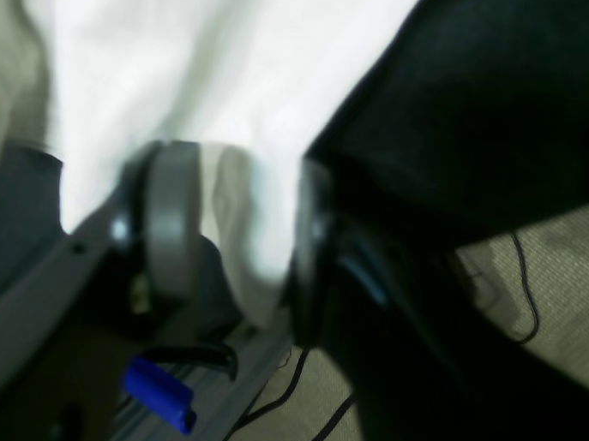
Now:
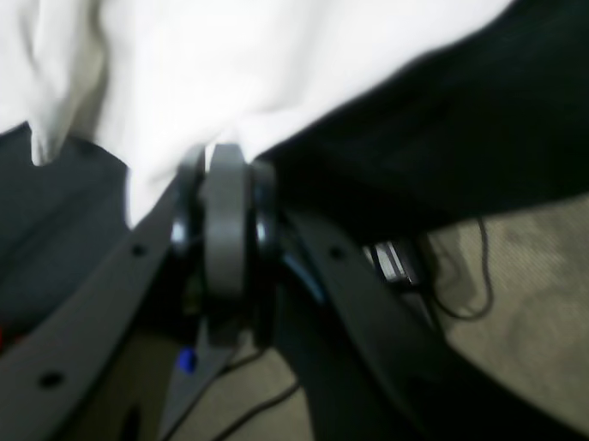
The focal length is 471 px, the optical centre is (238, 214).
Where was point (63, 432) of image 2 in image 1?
on the gripper
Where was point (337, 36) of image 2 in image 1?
[265, 42]
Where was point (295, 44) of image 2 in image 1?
[222, 56]
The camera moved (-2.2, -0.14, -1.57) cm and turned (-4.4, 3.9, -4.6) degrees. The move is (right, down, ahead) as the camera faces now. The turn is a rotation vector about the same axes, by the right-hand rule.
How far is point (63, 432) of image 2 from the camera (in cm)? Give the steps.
Same point in image 1: it moves with the camera, so can't triangulate
Estimated depth ≈ 5.1 cm
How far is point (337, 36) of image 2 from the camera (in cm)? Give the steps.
Same point in image 1: (265, 42)
Lens distortion: small
With the camera's turn undone = (265, 42) rotated by (4.4, -3.9, 4.6) degrees = (249, 2)
Disparity in x = 249 - 337 = -88 px
Pixels from centre = 249 - 238 = 11 px
Depth = (focal length × move right - pixels from centre × move ahead) / disparity = (471 × (-2.2) - 11 × (-1.57)) / (-88) = (-1036.2 - (-17.27)) / (-88) = -1018.93 / (-88) = 11.6 cm
